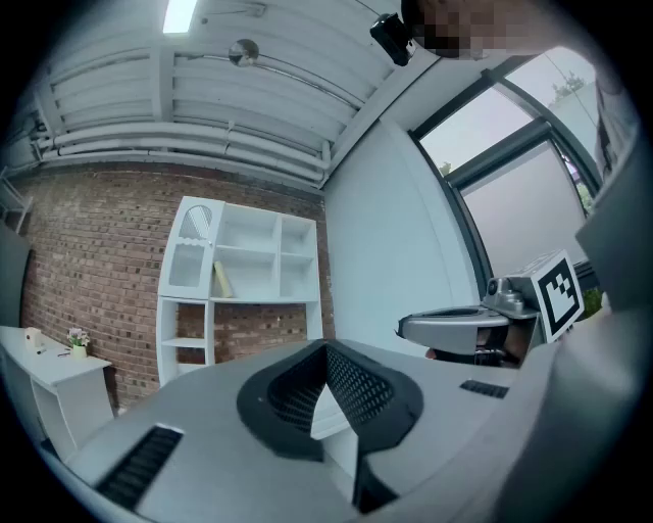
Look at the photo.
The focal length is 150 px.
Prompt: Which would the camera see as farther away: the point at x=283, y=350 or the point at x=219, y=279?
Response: point at x=219, y=279

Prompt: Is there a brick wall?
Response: Yes, there is a brick wall behind the white shelving unit.

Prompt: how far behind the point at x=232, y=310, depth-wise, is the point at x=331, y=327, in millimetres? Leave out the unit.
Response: 393

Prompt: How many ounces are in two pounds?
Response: There are 32 ounces in two pounds.

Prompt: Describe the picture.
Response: A fisheye view past a grey gripper shows a room with a brick wall, a white shelving unit, a white desk with flowers, and large windows on the right.

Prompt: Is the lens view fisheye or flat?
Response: Fisheye

